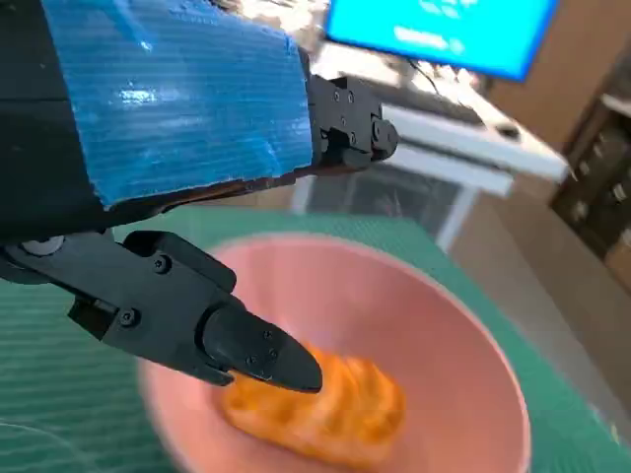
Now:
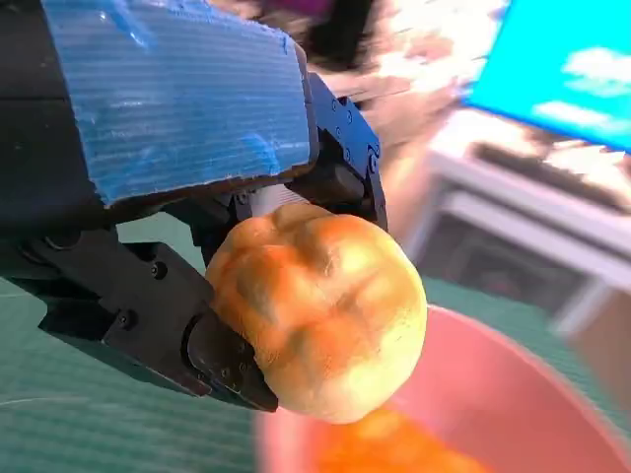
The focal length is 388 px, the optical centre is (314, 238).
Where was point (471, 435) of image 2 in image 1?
[359, 339]
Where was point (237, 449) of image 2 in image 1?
[144, 417]
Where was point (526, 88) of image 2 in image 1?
[376, 17]
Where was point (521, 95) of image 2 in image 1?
[372, 24]
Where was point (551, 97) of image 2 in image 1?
[398, 23]
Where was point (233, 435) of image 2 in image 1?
[137, 405]
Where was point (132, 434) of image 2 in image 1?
[22, 439]
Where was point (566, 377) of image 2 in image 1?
[437, 272]
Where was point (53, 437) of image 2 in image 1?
out of view
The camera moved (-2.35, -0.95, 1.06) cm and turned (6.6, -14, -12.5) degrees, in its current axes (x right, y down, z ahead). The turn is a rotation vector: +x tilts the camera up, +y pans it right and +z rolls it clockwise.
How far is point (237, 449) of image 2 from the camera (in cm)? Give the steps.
Match in image 1: (144, 417)
Lens distortion: small
Without the rotation = (144, 417) rotated by (-6.6, 14, 12.5) degrees = (204, 425)
Parallax in x = 204 - 237 = -33 px
Pixels from centre = 204 - 314 = -110 px
Depth = (focal length · move right - pixels from centre · move ahead) / parallax = (388 · (-2.35) - (-110) · 1.06) / (-33) = (-911.8 - (-116.6)) / (-33) = -795.2 / (-33) = 24.1 cm
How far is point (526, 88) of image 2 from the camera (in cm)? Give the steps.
Match in image 1: (376, 17)
Lens distortion: small
Without the rotation = (376, 17) rotated by (-6.6, 14, 12.5) degrees = (517, 86)
Parallax in x = 517 - 526 = -9 px, too small to triangulate
Estimated depth ≈ 99.3 cm
